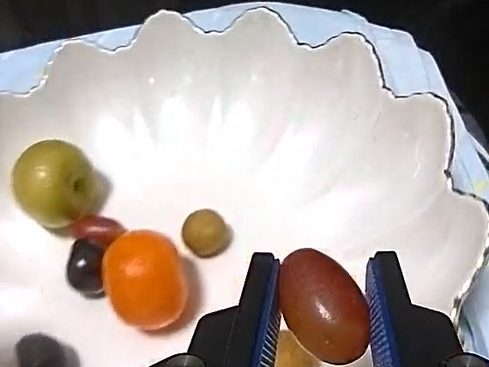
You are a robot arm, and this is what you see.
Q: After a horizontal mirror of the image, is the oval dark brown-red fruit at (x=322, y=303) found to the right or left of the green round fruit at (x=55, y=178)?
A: Left.
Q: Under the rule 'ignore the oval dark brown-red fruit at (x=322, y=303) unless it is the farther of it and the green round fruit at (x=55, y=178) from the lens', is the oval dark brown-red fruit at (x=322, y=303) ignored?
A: Yes.
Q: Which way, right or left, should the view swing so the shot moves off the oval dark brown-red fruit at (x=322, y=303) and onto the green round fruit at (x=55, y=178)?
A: Left.
